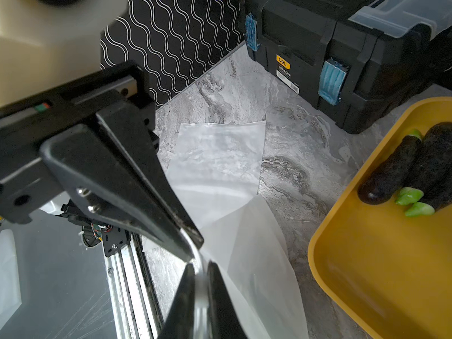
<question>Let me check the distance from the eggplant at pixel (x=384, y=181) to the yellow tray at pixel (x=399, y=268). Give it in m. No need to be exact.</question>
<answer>approx. 0.12 m</answer>
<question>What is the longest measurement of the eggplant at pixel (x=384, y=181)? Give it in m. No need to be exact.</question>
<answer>approx. 0.14 m</answer>
